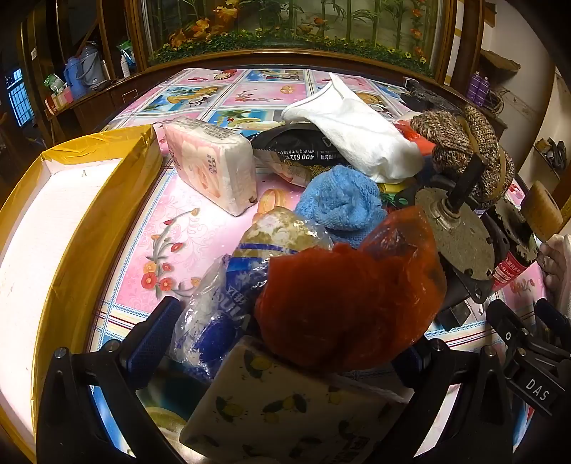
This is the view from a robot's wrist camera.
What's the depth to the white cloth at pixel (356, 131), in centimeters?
around 12.9 centimeters
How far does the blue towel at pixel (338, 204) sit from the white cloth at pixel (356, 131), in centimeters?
around 6.0 centimeters
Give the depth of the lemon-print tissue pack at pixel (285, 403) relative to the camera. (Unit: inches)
around 2.2 inches
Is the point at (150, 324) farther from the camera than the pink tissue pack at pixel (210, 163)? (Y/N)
N
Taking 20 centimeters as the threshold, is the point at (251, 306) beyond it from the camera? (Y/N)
N
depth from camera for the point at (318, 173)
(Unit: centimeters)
around 14.7 centimeters
